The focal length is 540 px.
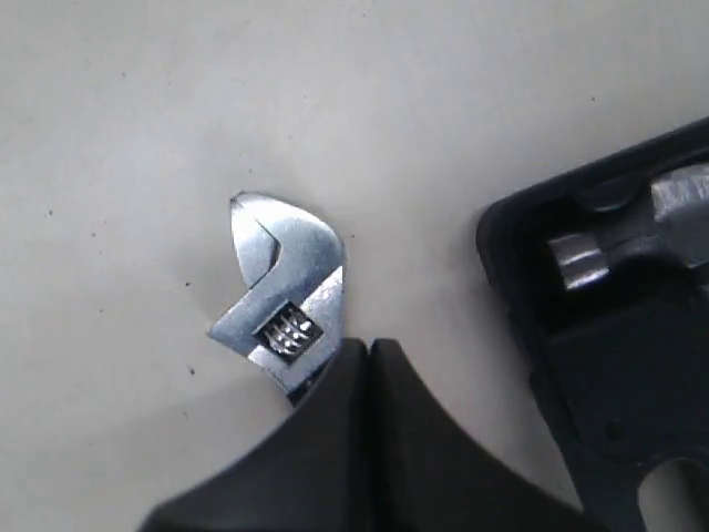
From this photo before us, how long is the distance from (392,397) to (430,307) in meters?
0.09

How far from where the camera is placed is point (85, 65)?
0.17 m

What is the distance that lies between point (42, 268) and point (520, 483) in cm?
16.2

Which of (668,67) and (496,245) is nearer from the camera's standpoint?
(496,245)

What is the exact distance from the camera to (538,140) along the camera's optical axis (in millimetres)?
179

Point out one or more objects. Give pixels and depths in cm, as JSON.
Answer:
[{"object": "black toolbox", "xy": [620, 366], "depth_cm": 15.6}, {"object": "silver adjustable wrench", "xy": [281, 289], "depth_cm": 17.7}]

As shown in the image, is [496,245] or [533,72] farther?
[533,72]

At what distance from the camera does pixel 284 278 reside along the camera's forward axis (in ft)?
0.58

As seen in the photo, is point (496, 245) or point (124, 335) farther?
point (124, 335)

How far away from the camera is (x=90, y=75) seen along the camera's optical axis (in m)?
0.17

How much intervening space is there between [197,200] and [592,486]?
0.14 m

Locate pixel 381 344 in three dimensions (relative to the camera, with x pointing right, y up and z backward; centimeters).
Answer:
(0.6, -2.1, -11.5)

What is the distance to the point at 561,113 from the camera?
178 millimetres

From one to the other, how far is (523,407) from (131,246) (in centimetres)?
13.9

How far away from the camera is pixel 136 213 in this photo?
6.86 inches

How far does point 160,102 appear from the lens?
0.17m

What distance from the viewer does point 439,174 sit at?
0.583 ft

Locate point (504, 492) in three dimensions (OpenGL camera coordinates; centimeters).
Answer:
(1.7, -2.8, -6.3)
